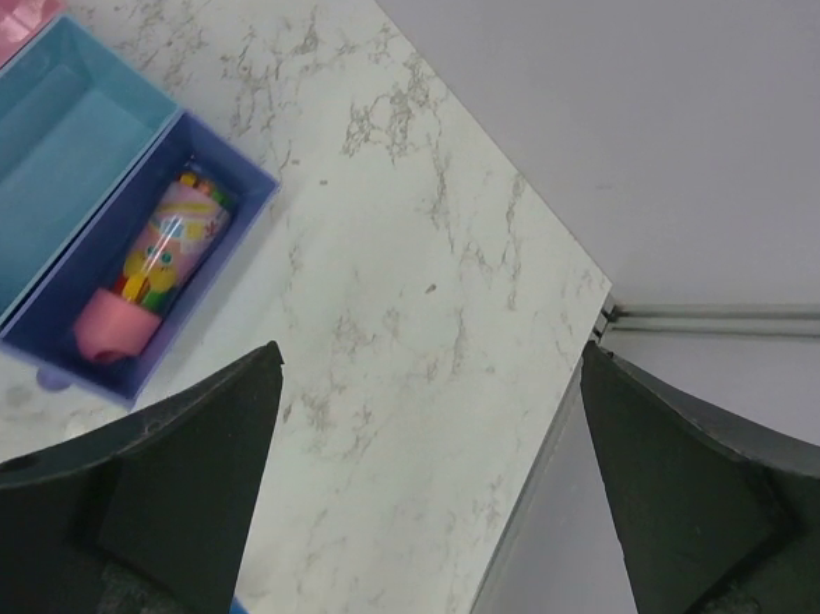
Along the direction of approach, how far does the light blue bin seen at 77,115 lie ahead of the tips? about 237 millimeters
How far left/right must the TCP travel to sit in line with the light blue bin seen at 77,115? left: 233 millimeters
